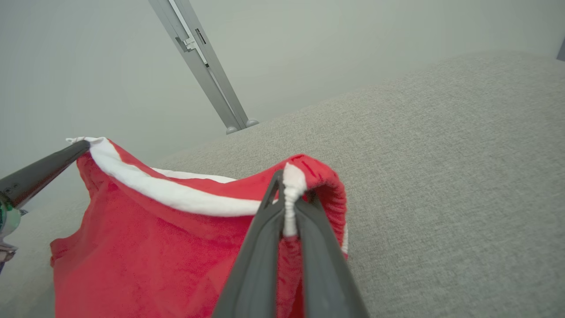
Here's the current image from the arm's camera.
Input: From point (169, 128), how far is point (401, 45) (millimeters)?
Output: 686 millimeters.
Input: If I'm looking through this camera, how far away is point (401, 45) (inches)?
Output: 21.5 inches.
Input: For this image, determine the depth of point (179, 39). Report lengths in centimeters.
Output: 51.5 centimeters.
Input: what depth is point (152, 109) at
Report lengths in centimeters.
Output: 61.8 centimeters.
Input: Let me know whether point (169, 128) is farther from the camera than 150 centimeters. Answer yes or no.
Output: No.
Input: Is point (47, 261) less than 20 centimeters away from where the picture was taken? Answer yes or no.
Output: No.
